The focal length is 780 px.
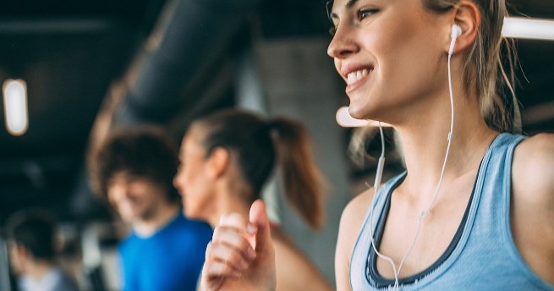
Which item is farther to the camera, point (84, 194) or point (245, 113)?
point (84, 194)

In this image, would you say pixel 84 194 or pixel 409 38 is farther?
pixel 84 194

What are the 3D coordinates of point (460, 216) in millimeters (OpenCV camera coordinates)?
(229, 89, 960)

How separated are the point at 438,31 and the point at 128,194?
1.94 m

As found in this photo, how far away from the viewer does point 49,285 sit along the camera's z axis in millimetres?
3645

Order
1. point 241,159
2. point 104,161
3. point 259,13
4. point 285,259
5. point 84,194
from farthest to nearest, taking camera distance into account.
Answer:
point 84,194, point 259,13, point 104,161, point 241,159, point 285,259

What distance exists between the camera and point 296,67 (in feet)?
18.6

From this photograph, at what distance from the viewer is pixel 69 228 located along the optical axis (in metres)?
21.4

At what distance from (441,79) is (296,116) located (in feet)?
15.1

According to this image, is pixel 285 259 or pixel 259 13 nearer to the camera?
pixel 285 259

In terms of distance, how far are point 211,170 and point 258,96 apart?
11.7 feet

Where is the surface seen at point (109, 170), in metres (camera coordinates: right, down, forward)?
(-0.60, 0.09, 2.90)

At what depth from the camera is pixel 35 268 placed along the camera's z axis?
4253mm

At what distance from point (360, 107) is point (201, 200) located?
1.20 metres

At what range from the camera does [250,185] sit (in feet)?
6.97

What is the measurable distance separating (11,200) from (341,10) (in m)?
18.7

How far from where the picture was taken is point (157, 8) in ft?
17.9

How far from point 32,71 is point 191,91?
217 centimetres

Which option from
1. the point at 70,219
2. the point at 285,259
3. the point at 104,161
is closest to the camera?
the point at 285,259

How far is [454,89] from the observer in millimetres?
1050

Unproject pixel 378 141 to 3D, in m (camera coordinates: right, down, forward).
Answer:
(0.22, -0.01, 1.66)

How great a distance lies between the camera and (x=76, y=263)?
20.3m

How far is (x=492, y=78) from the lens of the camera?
3.61 ft
